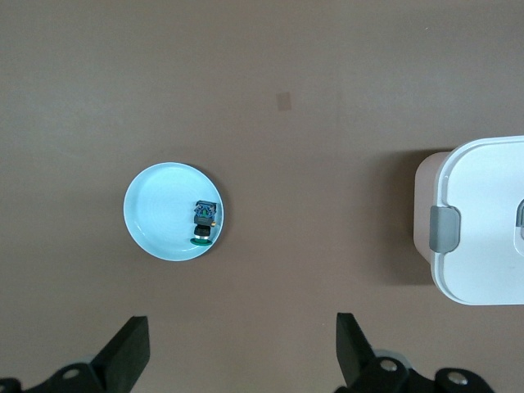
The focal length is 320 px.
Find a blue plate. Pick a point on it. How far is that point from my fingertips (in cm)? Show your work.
Where the fingertips would meet: at (244, 320), depth ≈ 16.4 cm
Blue plate: at (162, 196), depth ≈ 58.8 cm
Ahead = object depth − fingertip depth = 58.8 − 16.4 = 42.4 cm
Right of the fingertips ≈ -17.9 cm
Down from the fingertips ≈ -7.0 cm
Straight-line distance = √(ahead² + right² + down²) = √(42.4² + (-17.9)² + (-7.0)²) = 46.6 cm
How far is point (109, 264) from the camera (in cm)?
61.9
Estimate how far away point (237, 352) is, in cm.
64.2
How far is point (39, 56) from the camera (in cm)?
55.5
